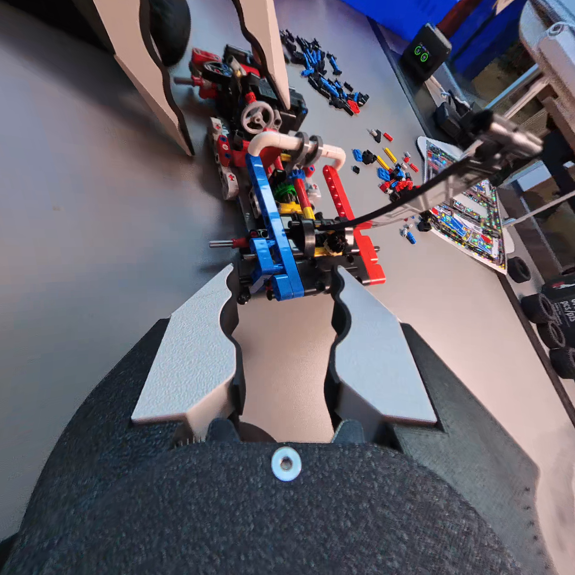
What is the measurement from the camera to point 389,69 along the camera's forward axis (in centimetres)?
47.0

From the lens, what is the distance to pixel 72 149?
160 millimetres

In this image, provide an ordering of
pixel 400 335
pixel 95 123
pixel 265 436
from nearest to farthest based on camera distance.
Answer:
pixel 400 335 < pixel 265 436 < pixel 95 123

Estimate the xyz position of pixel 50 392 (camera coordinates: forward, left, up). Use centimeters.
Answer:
(11.7, 11.1, -4.9)

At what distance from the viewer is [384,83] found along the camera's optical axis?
43.6 cm

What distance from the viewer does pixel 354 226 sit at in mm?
153

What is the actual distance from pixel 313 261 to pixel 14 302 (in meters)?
0.157

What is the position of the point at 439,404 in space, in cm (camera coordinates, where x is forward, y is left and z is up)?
(6.4, -4.0, -3.0)

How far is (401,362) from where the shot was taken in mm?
76

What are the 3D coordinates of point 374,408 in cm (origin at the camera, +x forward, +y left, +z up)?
(6.3, -2.2, -3.1)

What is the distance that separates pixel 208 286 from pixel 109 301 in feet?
0.235

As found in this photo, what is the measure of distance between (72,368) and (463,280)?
398 millimetres

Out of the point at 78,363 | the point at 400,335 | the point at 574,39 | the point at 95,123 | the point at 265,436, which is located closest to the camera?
the point at 400,335

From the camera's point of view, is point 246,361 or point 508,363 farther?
point 508,363

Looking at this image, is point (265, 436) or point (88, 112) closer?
point (265, 436)

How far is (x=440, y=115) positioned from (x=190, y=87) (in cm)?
48.9

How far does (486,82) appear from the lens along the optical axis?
12.547ft

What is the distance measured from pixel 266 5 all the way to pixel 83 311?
0.665 feet

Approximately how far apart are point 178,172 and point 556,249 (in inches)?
166.23

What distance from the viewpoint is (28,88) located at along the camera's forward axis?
16.1 cm

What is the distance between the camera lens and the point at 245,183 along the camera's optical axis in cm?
19.3

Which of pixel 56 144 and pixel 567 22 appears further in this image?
pixel 567 22

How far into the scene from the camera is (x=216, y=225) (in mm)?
189
